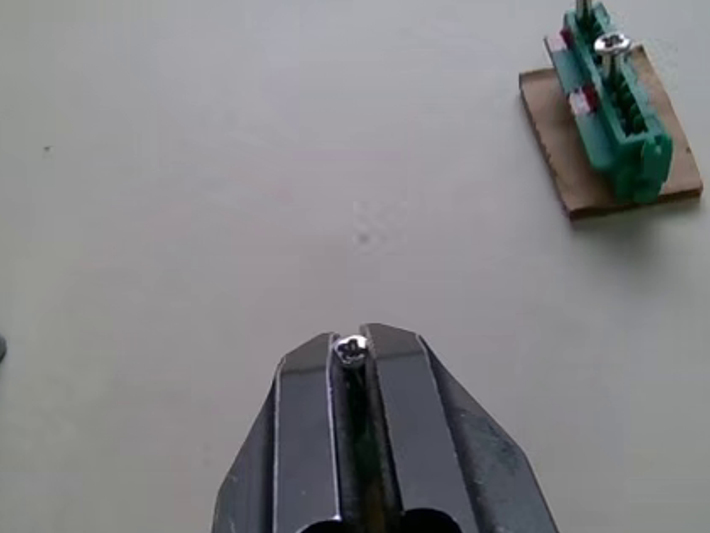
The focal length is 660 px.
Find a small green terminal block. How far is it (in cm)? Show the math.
Pixel: (624, 134)
Endpoints: (570, 106), (637, 78)
Size in the image = √((637 - 570)² + (106 - 78)²) = 73 px
Physical size ≈ 1.4 cm
Depth = focal length × physical size / size in the image = 660 × 1.4 / 73 = 12.7 cm
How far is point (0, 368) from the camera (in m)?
0.144
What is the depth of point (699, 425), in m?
0.102
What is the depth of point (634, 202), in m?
0.126
